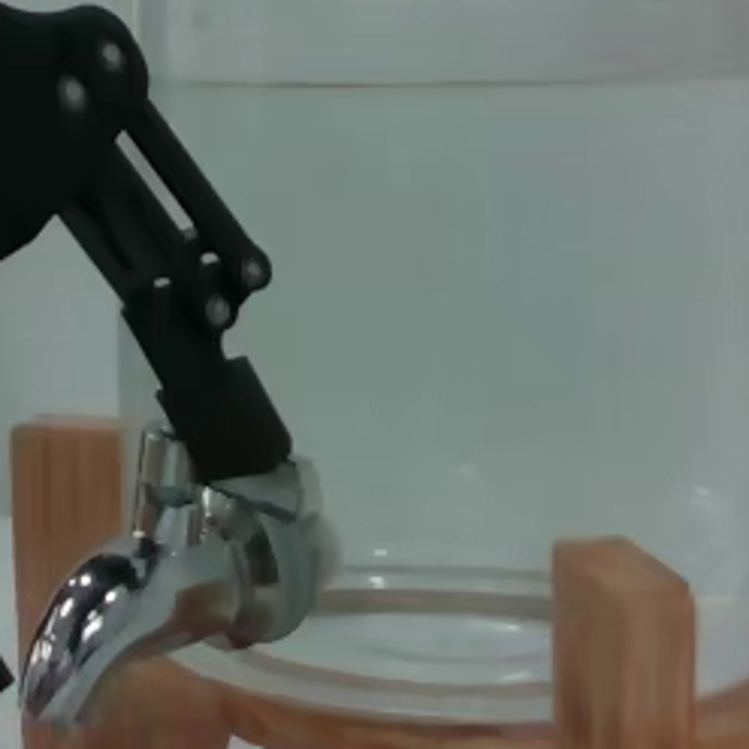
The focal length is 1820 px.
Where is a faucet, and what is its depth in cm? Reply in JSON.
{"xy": [221, 566], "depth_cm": 37.3}
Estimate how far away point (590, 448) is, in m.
0.363
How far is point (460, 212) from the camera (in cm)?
35.6
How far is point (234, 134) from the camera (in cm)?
37.1
